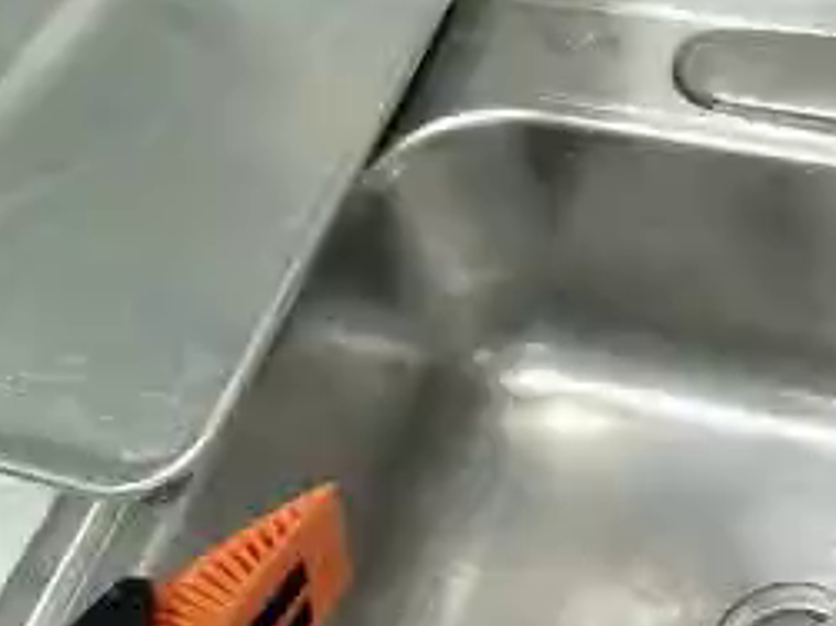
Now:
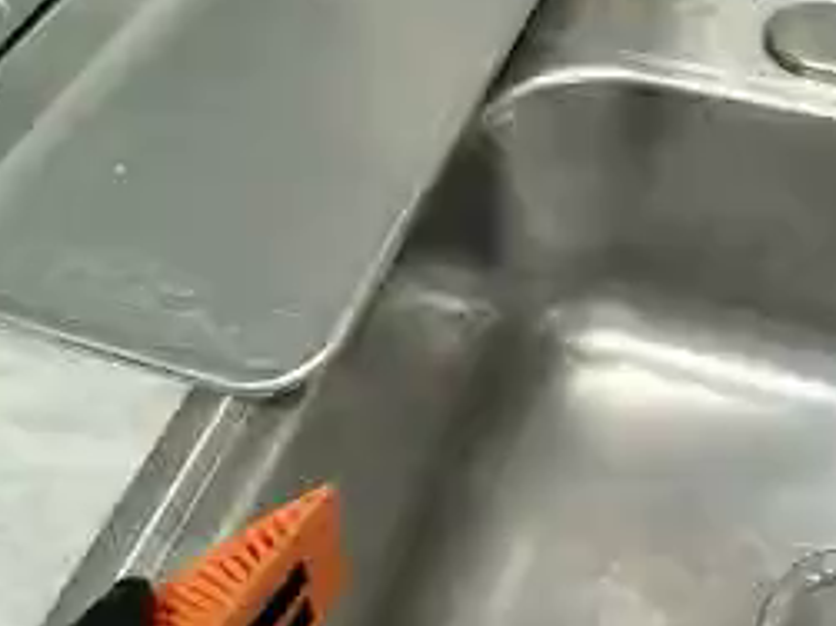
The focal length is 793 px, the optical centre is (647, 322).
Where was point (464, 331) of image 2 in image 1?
[384, 379]
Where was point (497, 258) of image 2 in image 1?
[409, 305]
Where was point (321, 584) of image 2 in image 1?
on the gripper
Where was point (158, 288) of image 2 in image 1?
[29, 376]
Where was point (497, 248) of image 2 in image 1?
[407, 295]
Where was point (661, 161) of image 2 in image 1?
[575, 199]
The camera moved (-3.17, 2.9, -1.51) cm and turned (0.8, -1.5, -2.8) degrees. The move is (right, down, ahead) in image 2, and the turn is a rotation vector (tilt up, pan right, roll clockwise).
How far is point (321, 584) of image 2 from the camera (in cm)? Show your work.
In image 1: it moves with the camera, so can't triangulate
Depth ≈ 17.3 cm
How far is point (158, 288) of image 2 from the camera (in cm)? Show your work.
In image 1: (29, 376)
Lens distortion: small
Corrected for the turn = (29, 376) rotated by (-0.8, 1.5, 2.8) degrees = (59, 357)
Shift in x = 59 - 158 = -99 px
Pixels from centre = 59 - 647 = -588 px
Depth = (focal length · move right - pixels from centre · move ahead) / shift = (793 · (-3.17) - (-588) · (-1.51)) / (-99) = (-2513.81 - 887.88) / (-99) = -3401.69 / (-99) = 34.4 cm
